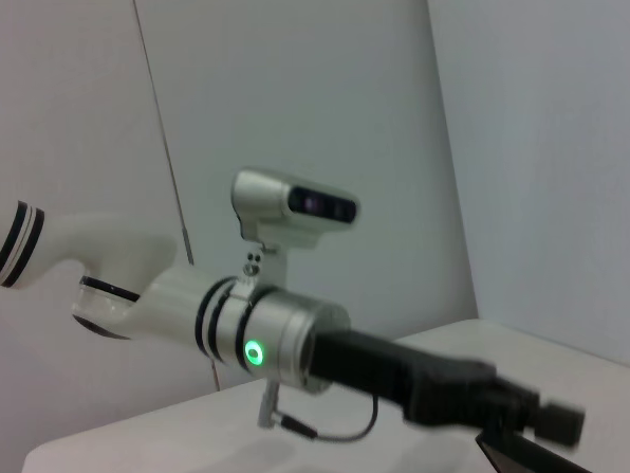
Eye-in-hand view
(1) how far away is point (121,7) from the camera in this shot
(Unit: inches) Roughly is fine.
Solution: 29 inches.
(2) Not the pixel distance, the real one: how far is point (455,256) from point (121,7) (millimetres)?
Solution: 532 millimetres.
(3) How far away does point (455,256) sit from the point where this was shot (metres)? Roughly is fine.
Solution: 0.90 metres.
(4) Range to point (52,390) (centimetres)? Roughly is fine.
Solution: 77 centimetres.
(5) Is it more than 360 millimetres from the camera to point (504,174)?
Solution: Yes.
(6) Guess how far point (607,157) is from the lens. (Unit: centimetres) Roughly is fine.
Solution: 61 centimetres.
